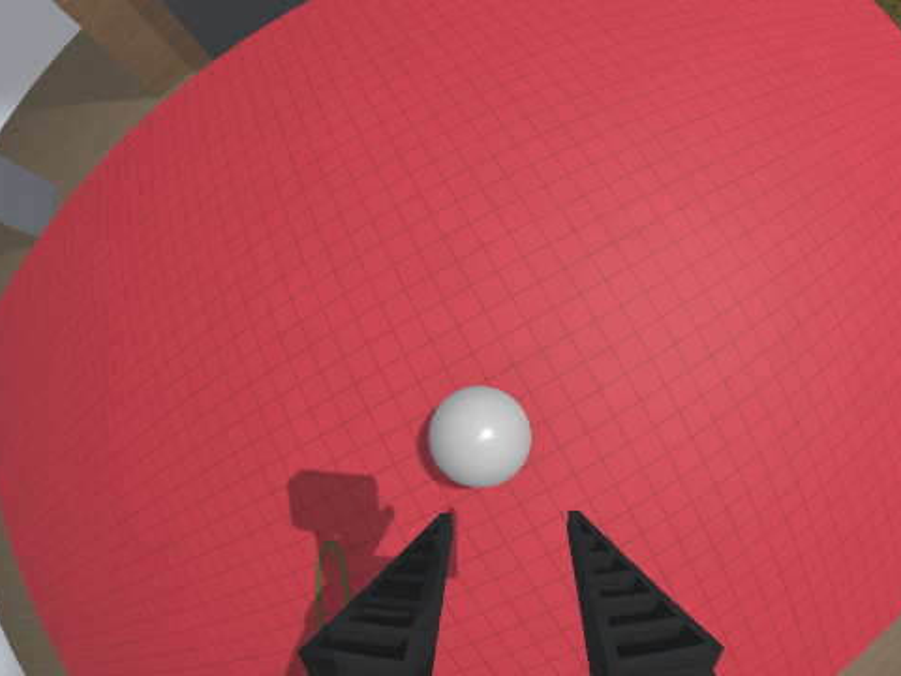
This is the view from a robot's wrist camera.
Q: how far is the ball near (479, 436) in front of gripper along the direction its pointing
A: Around 10.1 cm
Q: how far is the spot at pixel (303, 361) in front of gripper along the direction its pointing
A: Around 18.5 cm
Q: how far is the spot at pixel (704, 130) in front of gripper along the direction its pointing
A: Around 24.5 cm
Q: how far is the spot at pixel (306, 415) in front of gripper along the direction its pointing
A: Around 17.0 cm
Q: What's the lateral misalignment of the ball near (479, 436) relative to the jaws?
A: 1.7 cm left
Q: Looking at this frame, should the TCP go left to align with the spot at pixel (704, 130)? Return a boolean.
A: False
